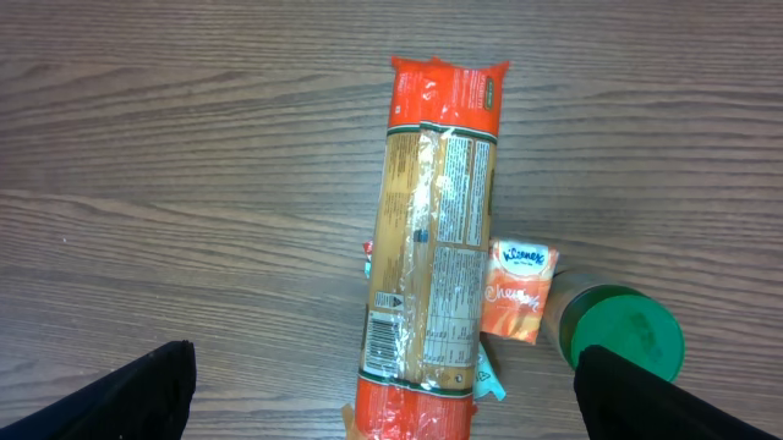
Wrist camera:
Measured against the claw, the lid lies right.
The left/right displacement of the small orange packet relative to the tool tip is 3.8 inches to the right.
The forward distance from the fingertips along the approach axis to the small orange packet is 7.1 inches.
